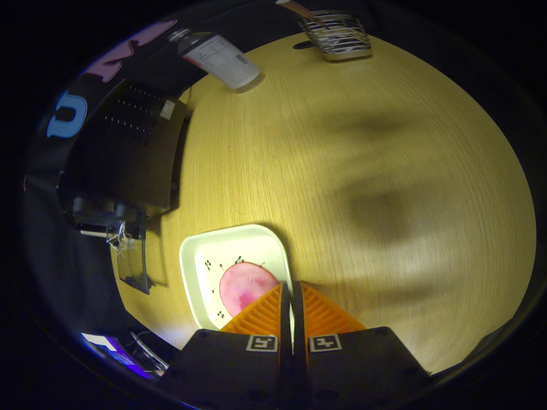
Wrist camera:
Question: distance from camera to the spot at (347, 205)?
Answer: The spot at (347, 205) sits about 12.9 cm away.

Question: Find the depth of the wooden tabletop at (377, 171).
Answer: It's about 12.0 cm away.

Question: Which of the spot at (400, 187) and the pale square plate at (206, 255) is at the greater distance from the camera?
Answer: The pale square plate at (206, 255), it's more distant.

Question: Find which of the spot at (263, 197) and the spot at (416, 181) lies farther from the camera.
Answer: The spot at (263, 197) is farther.

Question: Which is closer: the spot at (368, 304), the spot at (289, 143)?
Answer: The spot at (368, 304), I think.

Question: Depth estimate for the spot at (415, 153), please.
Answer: Roughly 10.4 cm.

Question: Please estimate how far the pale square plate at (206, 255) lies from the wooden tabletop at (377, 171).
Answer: They're about 19.7 cm apart.

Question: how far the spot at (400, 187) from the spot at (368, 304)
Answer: Close to 10.3 cm.

